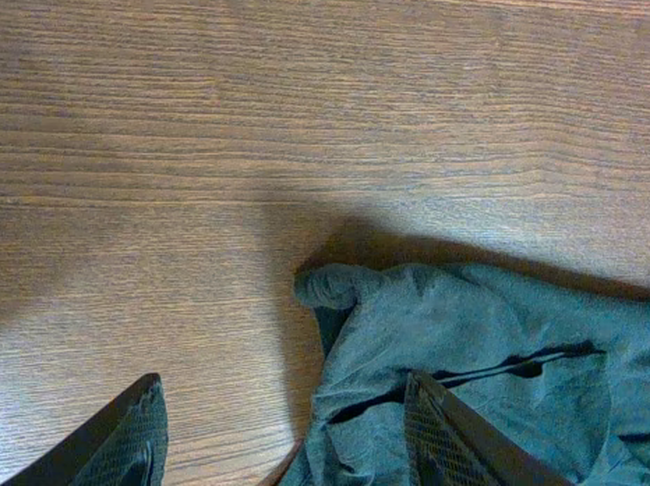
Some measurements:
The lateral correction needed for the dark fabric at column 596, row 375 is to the right.
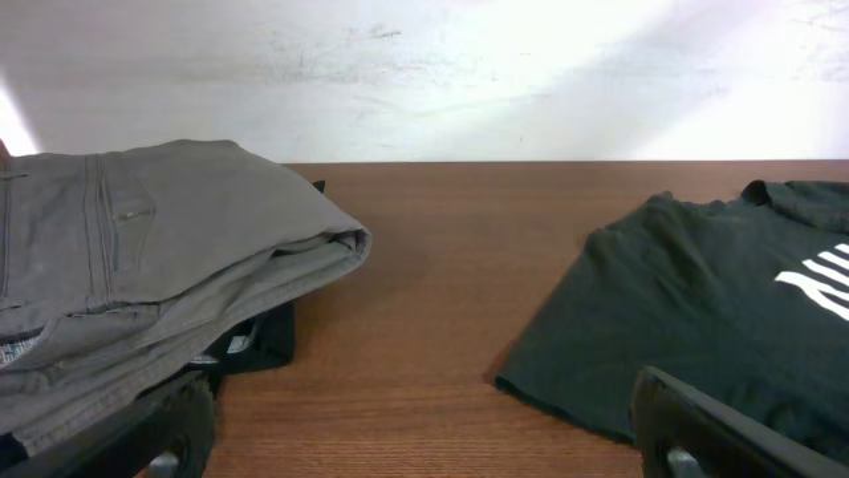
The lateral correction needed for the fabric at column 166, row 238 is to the left.
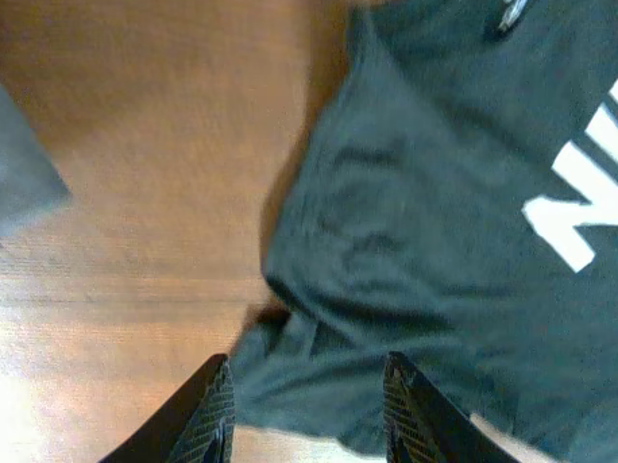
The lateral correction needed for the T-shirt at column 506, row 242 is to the right.
